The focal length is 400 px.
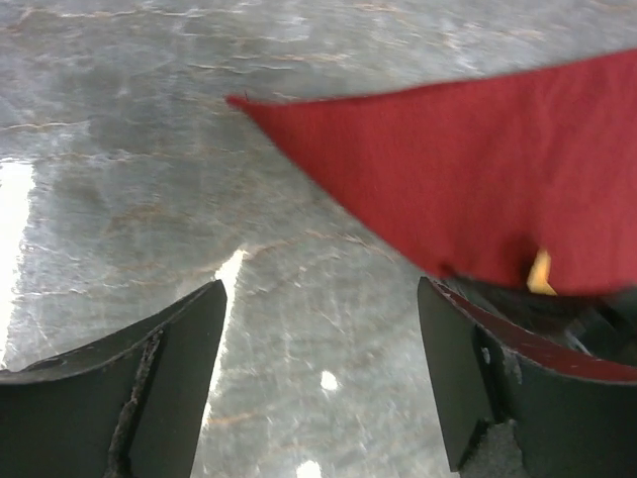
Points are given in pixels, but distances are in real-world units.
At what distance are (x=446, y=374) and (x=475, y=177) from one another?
0.670 ft

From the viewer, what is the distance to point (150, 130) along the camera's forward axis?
181 millimetres

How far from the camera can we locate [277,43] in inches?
7.96

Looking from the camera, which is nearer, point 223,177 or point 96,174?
point 96,174

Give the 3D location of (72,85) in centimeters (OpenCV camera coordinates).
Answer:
(-10.2, -6.4, 16.5)

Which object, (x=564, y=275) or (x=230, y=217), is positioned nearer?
(x=230, y=217)

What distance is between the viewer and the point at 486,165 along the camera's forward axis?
28.6 centimetres

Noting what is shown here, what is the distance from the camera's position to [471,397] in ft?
0.307

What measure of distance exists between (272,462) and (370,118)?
220mm

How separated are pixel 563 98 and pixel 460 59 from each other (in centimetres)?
11.7

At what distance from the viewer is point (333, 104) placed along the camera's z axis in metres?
0.223

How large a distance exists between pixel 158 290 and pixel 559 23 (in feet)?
1.139

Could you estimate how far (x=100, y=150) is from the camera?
0.569ft

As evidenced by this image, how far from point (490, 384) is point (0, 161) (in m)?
0.190

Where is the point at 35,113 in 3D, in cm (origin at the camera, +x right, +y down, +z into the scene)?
(-11.4, -5.1, 16.1)

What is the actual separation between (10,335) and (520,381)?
0.196m

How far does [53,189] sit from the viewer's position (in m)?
0.168

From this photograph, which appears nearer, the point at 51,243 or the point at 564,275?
the point at 51,243

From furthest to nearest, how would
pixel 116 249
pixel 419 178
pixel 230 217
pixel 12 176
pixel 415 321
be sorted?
1. pixel 415 321
2. pixel 419 178
3. pixel 230 217
4. pixel 116 249
5. pixel 12 176

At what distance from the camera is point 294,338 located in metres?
0.238

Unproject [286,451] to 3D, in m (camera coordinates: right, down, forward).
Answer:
(-0.020, 0.135, 0.250)

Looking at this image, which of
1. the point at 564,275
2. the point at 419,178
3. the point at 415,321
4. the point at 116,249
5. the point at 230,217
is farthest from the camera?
the point at 564,275

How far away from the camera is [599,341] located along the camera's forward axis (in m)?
0.173
